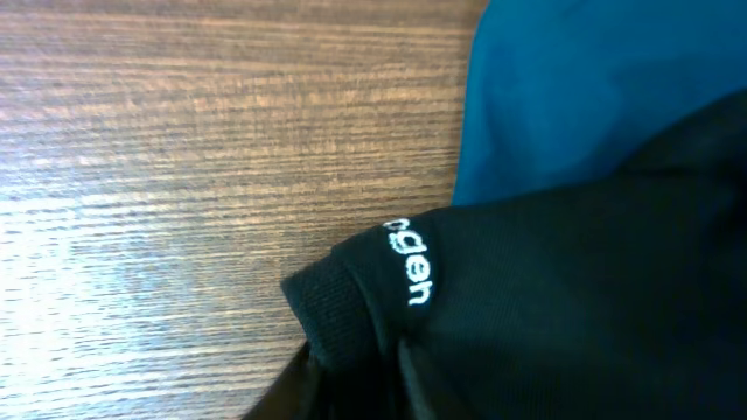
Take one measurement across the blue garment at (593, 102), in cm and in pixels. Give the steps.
Actual size ≈ 7.8 cm
Edge pixels: (465, 102), (707, 102)
Size in pixels = 707 - 465 = 242 px
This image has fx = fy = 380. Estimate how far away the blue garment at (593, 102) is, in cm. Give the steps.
Distance = focal length · actual size / size in pixels = 380 · 7.8 / 242 = 12.2 cm
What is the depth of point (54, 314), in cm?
10.1
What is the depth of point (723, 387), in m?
0.10
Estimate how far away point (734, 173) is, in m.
0.11
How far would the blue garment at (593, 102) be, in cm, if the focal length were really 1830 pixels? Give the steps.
Distance = focal length · actual size / size in pixels = 1830 · 7.8 / 242 = 59.0 cm
